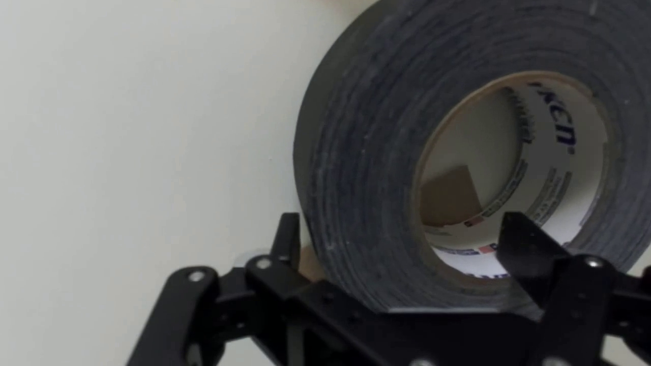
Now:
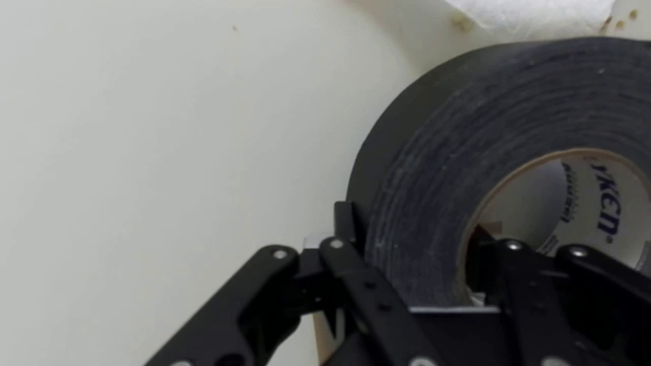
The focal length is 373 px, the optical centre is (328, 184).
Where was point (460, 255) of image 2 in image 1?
moved
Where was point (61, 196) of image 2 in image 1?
[9, 211]
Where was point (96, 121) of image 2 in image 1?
[33, 121]
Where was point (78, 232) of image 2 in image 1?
[36, 248]
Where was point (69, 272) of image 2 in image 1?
[35, 293]
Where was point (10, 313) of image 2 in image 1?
out of view
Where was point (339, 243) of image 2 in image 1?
on the gripper
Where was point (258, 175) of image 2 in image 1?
[228, 159]
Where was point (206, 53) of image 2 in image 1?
[147, 26]
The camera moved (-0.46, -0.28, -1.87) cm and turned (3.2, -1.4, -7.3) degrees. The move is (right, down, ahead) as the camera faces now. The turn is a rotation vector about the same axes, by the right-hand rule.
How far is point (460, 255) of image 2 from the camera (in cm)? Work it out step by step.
Match in image 1: it moved, so can't triangulate
Depth by eye ≈ 12.9 cm
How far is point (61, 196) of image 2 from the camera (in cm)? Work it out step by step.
Match in image 1: (9, 211)
Lens distortion: small
With the camera's turn undone = (9, 211) rotated by (-3.2, 1.4, 7.3) degrees = (22, 192)
Disparity in x = 22 - 61 = -39 px
Pixels from centre = 22 - 328 = -306 px
Depth = (focal length × move right - pixels from centre × move ahead) / disparity = (373 × (-0.46) - (-306) × (-1.87)) / (-39) = (-171.58 - 572.22) / (-39) = -743.8 / (-39) = 19.1 cm
